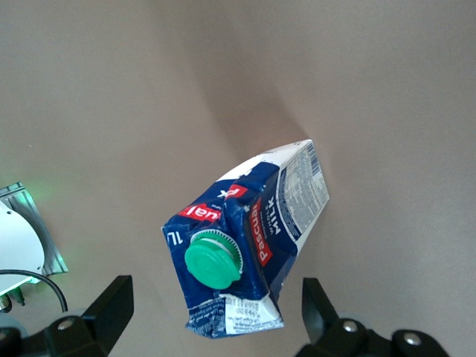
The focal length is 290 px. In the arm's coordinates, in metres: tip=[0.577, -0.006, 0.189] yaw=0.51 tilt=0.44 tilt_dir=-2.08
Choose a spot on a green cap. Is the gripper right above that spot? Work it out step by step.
Green cap: pixel (213, 260)
Going straight down, the gripper lands at: (220, 284)
Error right in the image ≈ 0.002 m
Error up in the image ≈ 0.023 m
Image right, in the arm's axes = (cos(yaw), sin(yaw)) = (cos(0.51), sin(0.51)) = (0.873, 0.488)
Image up, in the arm's axes = (-sin(yaw), cos(yaw)) = (-0.488, 0.873)
Move = error right × image right + error up × image up = 0.002 × (0.873, 0.488) + 0.023 × (-0.488, 0.873) = (-0.009, 0.021) m
New position = tip + move = (0.577, -0.006) + (-0.009, 0.021) = (0.568, 0.015) m
Length of the move = √((-0.009)² + 0.021²) = 0.023 m
Lined up (within 0.02 m)? 0.023 ≥ 0.02, so no
